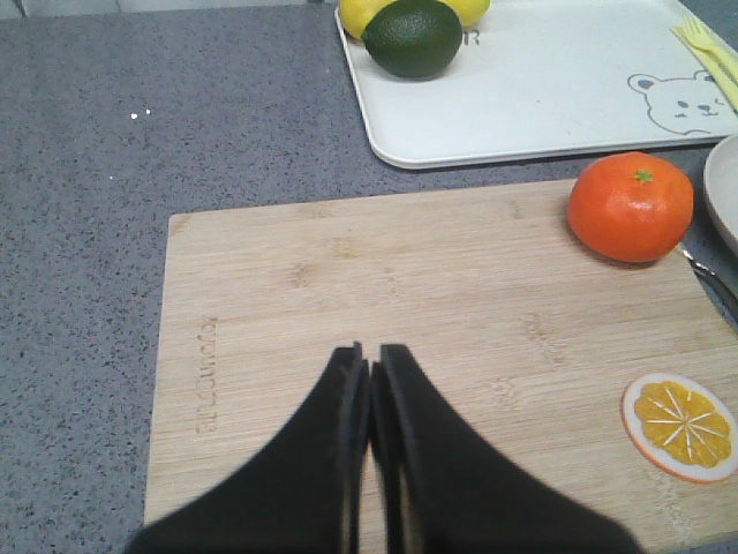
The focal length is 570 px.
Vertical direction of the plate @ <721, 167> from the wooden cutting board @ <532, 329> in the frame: up
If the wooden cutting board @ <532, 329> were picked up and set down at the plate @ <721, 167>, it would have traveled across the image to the right.
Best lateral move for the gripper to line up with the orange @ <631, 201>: right.
